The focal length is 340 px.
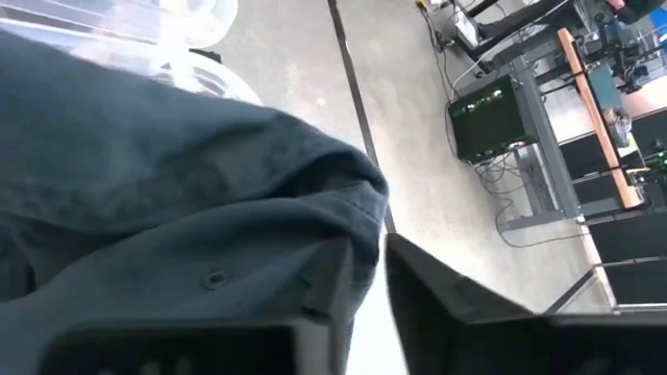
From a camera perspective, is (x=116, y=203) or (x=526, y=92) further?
(x=526, y=92)

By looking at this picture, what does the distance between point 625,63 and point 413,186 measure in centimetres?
187.1

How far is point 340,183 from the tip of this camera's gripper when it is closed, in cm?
2.2

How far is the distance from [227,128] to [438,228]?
2066 mm

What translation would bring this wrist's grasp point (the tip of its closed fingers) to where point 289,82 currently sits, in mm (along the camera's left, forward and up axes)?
(257, 1515, 526)

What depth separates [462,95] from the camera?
2646 mm

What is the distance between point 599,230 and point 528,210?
1.99 meters

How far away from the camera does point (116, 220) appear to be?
0.322 ft

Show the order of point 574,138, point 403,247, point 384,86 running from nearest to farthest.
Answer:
point 403,247 → point 384,86 → point 574,138

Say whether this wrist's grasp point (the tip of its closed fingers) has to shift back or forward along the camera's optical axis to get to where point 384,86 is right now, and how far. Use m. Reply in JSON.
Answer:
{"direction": "forward", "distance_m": 2.034}

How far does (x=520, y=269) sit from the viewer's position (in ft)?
8.69

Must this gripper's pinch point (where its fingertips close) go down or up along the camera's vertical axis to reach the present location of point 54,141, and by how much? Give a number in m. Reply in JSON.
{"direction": "up", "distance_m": 0.032}

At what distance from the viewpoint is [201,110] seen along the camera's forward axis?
4.47 inches

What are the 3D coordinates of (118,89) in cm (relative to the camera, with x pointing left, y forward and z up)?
(7.1, 10.7, 3.2)

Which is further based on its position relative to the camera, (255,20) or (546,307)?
(546,307)

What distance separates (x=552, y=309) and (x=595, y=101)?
5.700ft

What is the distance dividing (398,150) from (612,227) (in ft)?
11.01

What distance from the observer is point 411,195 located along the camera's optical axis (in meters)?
1.99

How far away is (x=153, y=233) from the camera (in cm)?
9.4

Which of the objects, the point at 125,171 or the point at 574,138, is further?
the point at 574,138

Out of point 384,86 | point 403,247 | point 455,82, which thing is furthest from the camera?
point 455,82

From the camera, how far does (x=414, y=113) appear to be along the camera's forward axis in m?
2.29

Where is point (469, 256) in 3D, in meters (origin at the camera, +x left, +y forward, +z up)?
(-0.850, 2.209, -0.455)

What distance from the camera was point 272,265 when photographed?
95 millimetres

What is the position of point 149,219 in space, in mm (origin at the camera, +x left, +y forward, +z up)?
(58, 102, -10)

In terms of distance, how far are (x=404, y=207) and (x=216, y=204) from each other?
1.85 m

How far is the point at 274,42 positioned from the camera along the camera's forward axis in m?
1.64
